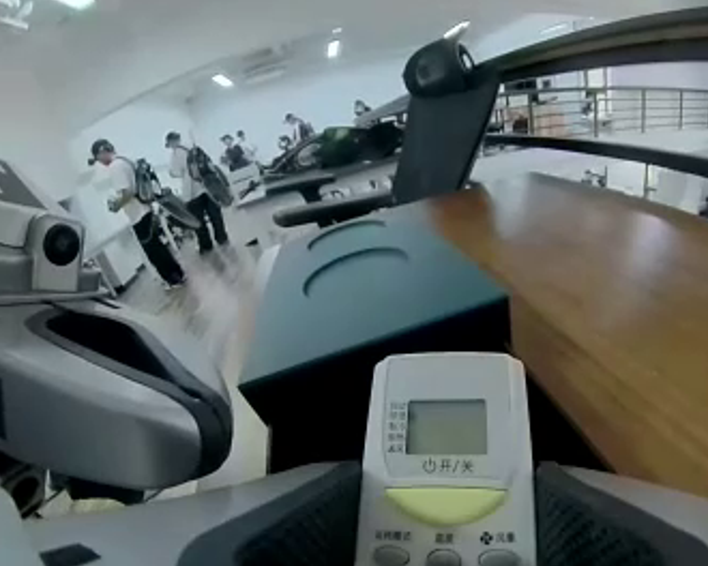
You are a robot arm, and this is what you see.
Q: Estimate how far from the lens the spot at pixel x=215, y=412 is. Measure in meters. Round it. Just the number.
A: 0.08
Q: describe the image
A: A wrist camera view of a gripper holding a white air-conditioner remote near a dark teal-topped box and a wooden surface, with people wearing backpack-like gear in a bright room behind.
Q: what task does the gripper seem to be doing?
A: It seems to be picking up or placing a remote control near a dark box.
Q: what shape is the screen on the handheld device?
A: Rectangular
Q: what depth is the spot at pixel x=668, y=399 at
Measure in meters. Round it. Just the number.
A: 0.12
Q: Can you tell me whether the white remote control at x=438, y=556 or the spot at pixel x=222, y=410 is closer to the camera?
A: white remote control at x=438, y=556
